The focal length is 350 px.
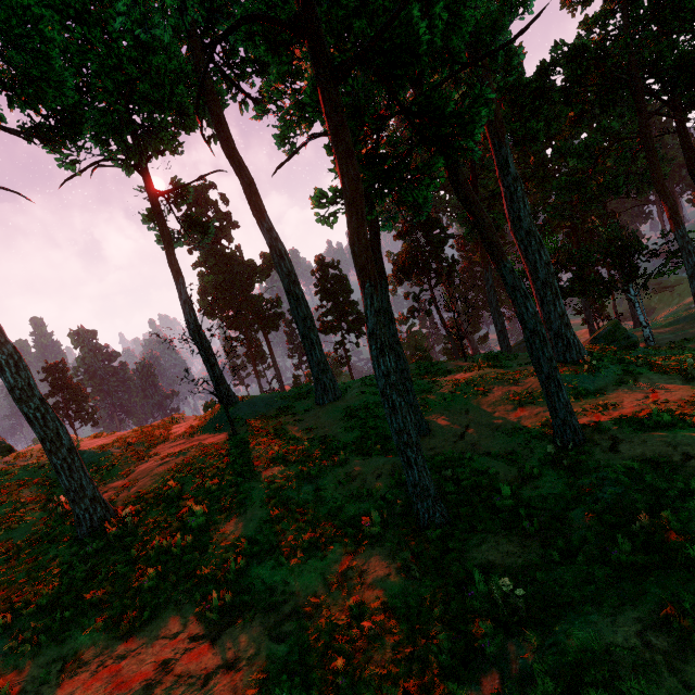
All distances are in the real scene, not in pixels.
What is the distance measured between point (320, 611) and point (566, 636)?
4.73 m

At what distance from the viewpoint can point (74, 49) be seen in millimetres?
15398

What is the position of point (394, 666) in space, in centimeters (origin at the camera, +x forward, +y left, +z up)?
(577, -78, -530)

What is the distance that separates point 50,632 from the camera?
8.30 metres

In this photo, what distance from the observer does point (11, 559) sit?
10859mm

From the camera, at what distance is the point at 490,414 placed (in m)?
14.2

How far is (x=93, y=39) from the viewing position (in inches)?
594

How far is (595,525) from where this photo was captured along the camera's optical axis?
6629 mm

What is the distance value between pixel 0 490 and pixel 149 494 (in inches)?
312

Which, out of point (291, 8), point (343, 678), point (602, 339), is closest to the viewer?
point (343, 678)

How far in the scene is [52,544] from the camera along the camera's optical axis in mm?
11297

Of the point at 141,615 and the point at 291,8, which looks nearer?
the point at 141,615

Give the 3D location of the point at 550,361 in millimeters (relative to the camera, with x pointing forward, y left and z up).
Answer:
(10180, -5933, -398)

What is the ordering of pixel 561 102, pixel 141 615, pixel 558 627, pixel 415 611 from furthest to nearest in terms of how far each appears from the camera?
pixel 561 102, pixel 141 615, pixel 415 611, pixel 558 627

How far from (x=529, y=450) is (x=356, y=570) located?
651cm

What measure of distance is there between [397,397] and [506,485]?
4165mm

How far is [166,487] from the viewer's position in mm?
12594

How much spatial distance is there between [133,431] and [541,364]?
21439 millimetres

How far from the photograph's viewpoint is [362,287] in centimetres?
784

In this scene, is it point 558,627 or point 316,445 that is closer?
point 558,627

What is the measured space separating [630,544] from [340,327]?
137ft

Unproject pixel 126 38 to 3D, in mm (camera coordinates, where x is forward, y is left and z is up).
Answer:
(16047, 10205, 14267)
